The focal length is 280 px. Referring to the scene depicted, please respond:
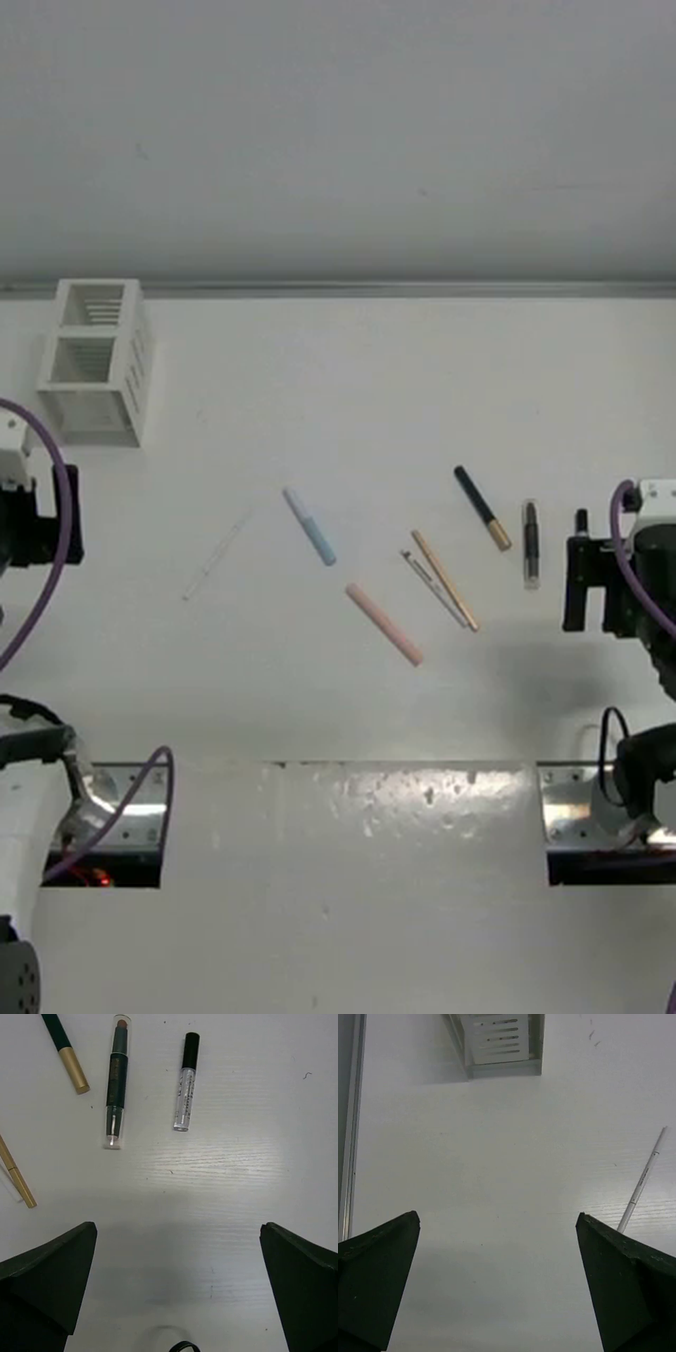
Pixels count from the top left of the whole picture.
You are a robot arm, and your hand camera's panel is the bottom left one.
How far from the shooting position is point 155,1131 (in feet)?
0.865

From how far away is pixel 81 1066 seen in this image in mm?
263

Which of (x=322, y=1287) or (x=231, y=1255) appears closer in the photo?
(x=322, y=1287)

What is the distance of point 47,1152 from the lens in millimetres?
263

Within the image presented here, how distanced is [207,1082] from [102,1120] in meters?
0.106

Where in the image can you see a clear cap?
(113, 1141)

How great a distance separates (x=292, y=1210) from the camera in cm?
26.4

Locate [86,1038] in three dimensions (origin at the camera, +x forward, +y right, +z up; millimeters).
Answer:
(263, -77, 135)

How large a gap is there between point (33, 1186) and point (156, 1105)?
0.138 meters

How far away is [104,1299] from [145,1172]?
0.127 metres

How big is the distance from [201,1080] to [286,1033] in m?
0.096

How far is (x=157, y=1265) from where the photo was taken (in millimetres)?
264

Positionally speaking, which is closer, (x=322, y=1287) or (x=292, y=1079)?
(x=322, y=1287)

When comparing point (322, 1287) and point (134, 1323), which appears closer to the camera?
point (322, 1287)

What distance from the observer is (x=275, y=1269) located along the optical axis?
12.3cm

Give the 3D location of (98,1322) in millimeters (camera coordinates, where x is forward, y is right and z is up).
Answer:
(264, -67, -133)

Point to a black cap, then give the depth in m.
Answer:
(191, 1050), 0.253 m

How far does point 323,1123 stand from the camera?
26.4 centimetres

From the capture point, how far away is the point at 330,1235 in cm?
26.4
